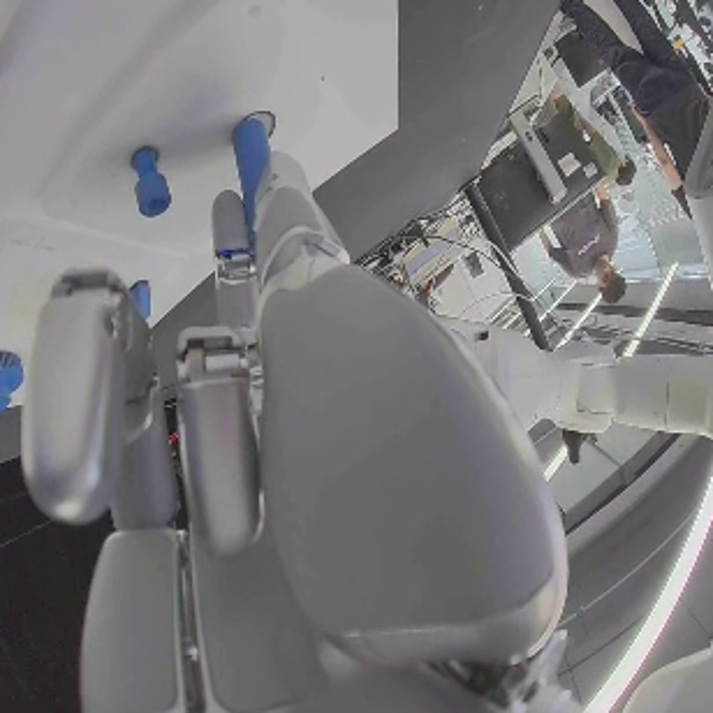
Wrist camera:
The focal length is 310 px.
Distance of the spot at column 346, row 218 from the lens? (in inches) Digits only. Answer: 13.6
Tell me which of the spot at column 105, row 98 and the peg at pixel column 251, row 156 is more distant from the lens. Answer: peg at pixel column 251, row 156
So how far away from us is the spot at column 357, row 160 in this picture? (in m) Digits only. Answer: 0.233
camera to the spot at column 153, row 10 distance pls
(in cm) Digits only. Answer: 5.4
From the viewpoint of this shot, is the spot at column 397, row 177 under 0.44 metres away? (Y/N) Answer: Y
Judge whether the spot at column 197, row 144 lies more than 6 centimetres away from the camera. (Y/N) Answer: Y
